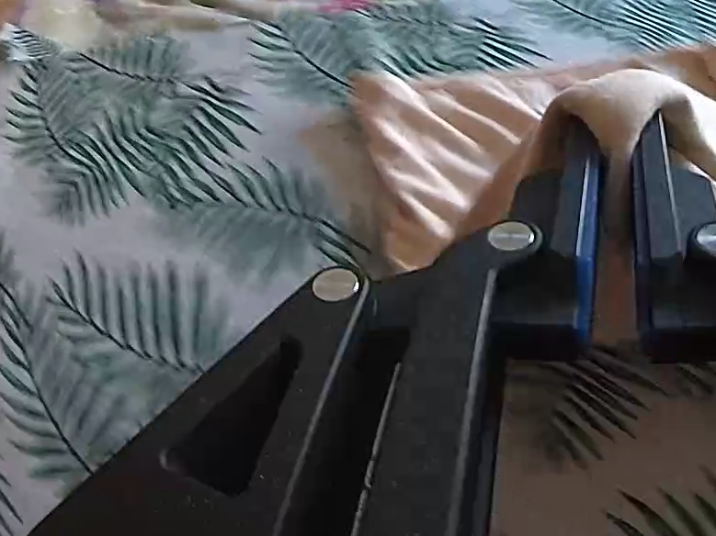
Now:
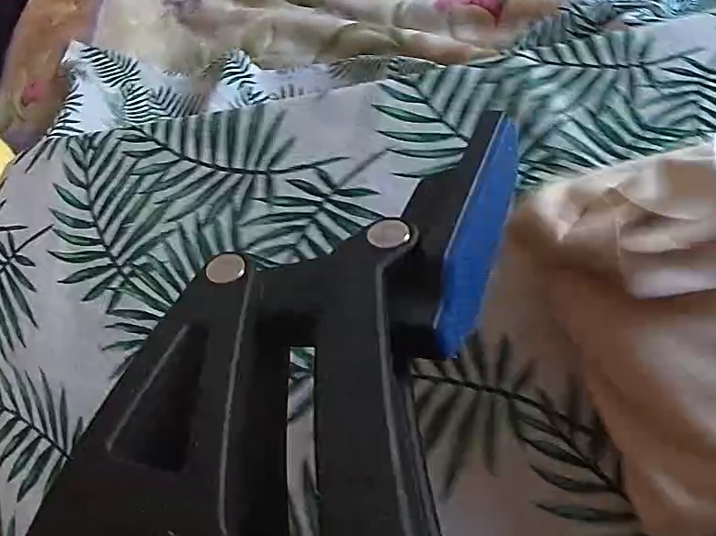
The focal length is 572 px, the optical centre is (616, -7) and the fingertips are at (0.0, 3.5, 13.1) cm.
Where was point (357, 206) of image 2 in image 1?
[233, 100]
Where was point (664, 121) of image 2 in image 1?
[450, 57]
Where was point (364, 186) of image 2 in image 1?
[238, 88]
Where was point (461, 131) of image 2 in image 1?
[306, 55]
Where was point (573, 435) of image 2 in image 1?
[354, 251]
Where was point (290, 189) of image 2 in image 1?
[188, 90]
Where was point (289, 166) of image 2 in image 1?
[188, 76]
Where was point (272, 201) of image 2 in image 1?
[175, 98]
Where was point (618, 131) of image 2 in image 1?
[416, 61]
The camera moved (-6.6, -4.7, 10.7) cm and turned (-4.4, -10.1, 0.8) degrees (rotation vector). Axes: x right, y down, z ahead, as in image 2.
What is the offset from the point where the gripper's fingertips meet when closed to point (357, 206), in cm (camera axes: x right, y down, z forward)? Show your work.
Same point in image 1: (233, 100)
Lens distortion: large, but it mostly cancels out here
Corrected for the turn = (233, 100) rotated by (4.4, 10.1, -0.8) degrees = (369, 51)
Disparity in y = 51 - 206 = -155 px
Pixels from centre = 51 - (-7) = 58 px
Depth = (focal length × move down - pixels from centre × move ahead) / disparity = (572 × (-4.7) - 58 × 10.7) / (-155) = (-2688.4 - 620.6) / (-155) = -3309 / (-155) = 21.3 cm
Right of the camera ≈ -11.0 cm
Down from the camera ≈ 9.1 cm
From the fingertips = (right, down, depth) - fingertips = (-11.0, 9.1, 21.3) - (0.0, 3.5, 13.1) = (-11.0, 5.6, 8.2) cm
If I closed now, would that point be between the fingertips? no
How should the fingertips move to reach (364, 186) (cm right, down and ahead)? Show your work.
Same point in image 1: (238, 88)
Lens distortion: large, but it mostly cancels out here
Corrected for the turn = (238, 88) rotated by (4.4, 10.1, -0.8) degrees = (373, 41)
Disparity in y = 41 - 186 = -145 px
Pixels from centre = 41 - (-7) = 48 px
Depth = (focal length × move down - pixels from centre × move ahead) / disparity = (572 × (-4.7) - 48 × 10.7) / (-145) = (-2688.4 - 513.6) / (-145) = -3202 / (-145) = 22.1 cm
Right of the camera ≈ -11.0 cm
Down from the camera ≈ 8.4 cm
From the fingertips = (right, down, depth) - fingertips = (-11.0, 8.4, 22.1) - (0.0, 3.5, 13.1) = (-11.0, 4.9, 9.0) cm
If I closed now, would that point be between the fingertips? no
